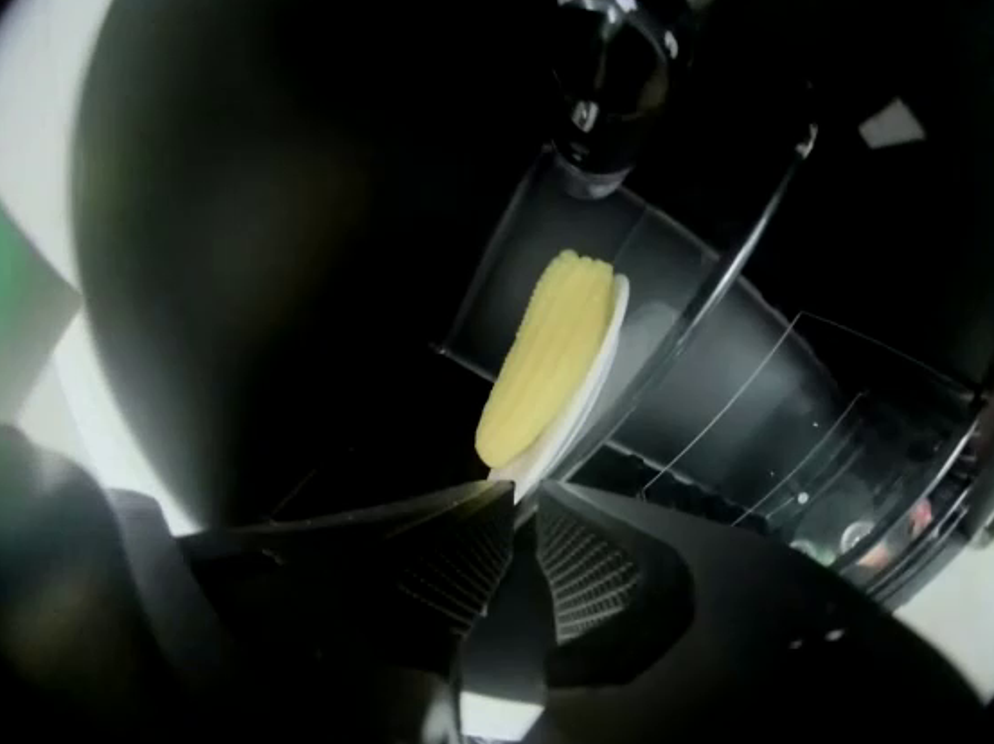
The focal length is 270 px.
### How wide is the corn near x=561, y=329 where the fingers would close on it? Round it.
roughly 0.04 meters

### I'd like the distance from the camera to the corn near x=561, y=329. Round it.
Roughly 0.13 meters.

